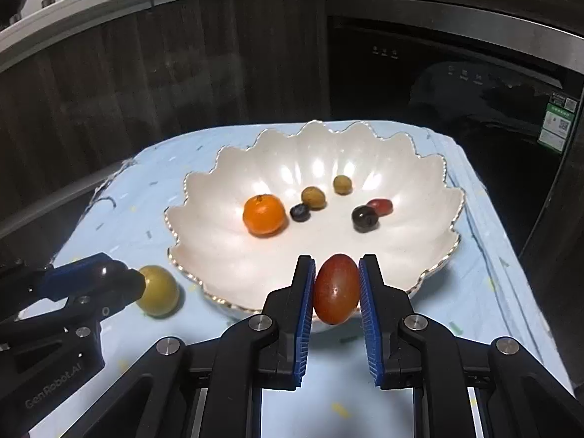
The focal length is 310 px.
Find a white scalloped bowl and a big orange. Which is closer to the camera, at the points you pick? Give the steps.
White scalloped bowl: pixel (236, 268), depth ≈ 28.3 cm
Big orange: pixel (263, 212), depth ≈ 31.2 cm
Depths: 28.3 < 31.2
Closer to the camera: white scalloped bowl
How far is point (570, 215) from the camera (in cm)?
38.1
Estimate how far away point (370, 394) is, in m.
0.187
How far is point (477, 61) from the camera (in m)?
0.431
